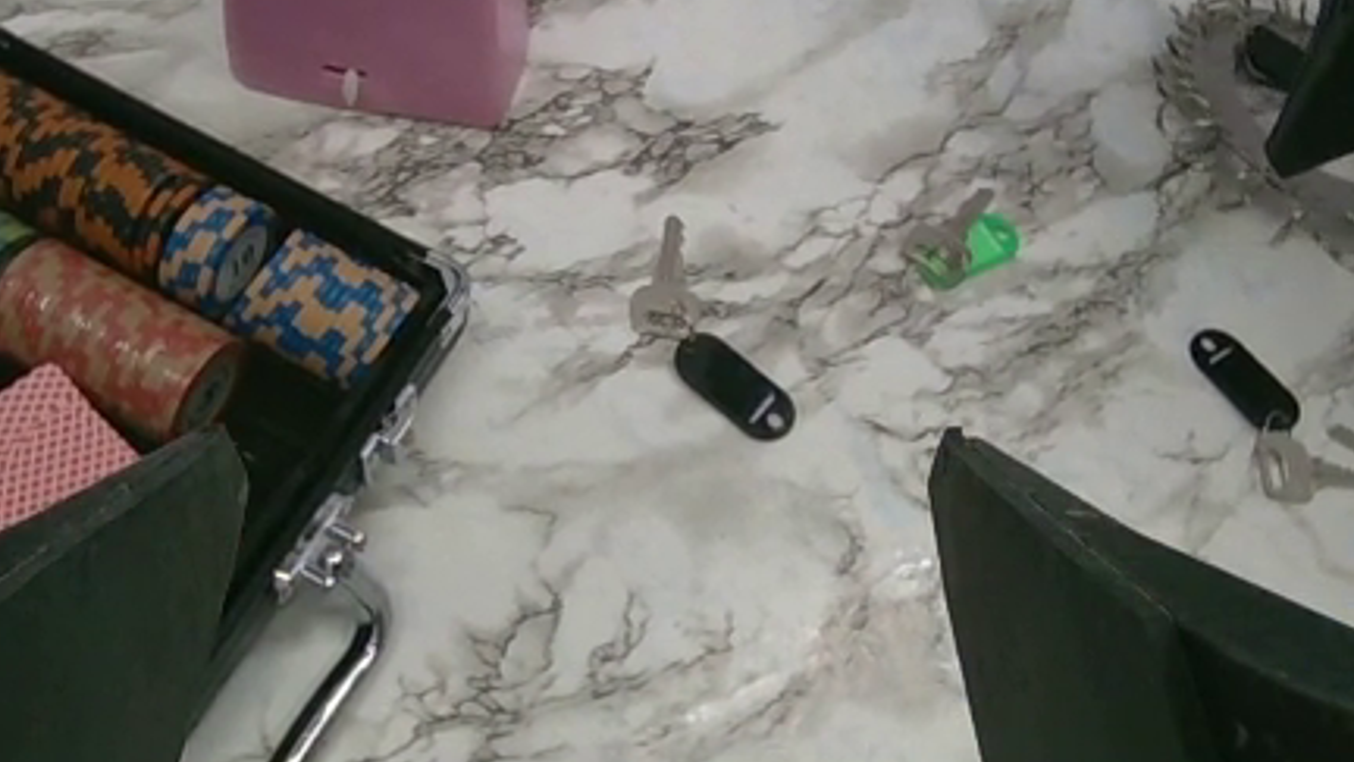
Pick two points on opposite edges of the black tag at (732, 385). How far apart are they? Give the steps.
Real size ~ 4.8 cm
Opposite edges: (681, 343), (787, 431)
Apparent size = sqrt((787 - 681)**2 + (431 - 343)**2) = 138 px
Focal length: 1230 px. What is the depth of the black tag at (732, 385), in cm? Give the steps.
Depth = focal length * real size / apparent size = 1230 * 4.8 / 138 = 42.8 cm
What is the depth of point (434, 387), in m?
0.416
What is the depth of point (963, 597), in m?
0.139
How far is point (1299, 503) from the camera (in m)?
0.449
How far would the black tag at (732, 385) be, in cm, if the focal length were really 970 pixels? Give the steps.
Depth = focal length * real size / apparent size = 970 * 4.8 / 138 = 33.7 cm
